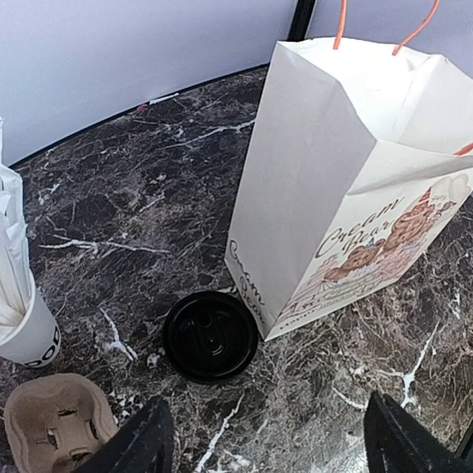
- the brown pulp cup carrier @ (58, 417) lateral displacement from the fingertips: Left by 20.2 centimetres
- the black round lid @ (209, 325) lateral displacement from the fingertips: Left by 5.6 centimetres
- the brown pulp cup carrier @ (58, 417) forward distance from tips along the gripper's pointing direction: 10.2 centimetres
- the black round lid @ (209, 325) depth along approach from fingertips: 19.9 centimetres
